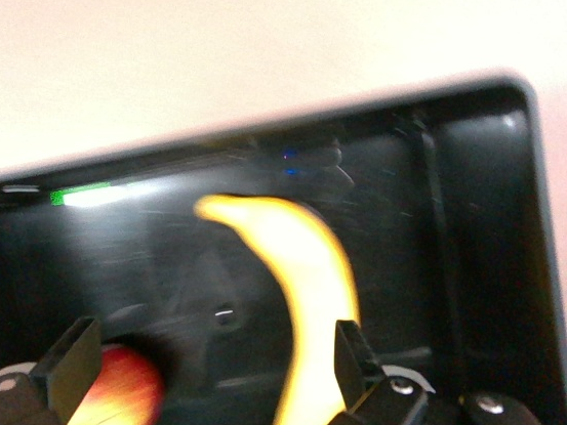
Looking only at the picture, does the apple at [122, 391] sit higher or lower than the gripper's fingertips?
Lower
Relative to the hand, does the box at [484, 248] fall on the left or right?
Right
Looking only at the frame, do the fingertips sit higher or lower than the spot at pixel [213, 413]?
Higher
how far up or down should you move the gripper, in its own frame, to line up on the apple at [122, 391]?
7 cm down
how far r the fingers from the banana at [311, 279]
8 cm
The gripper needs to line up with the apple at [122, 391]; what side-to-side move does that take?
6 cm to the left
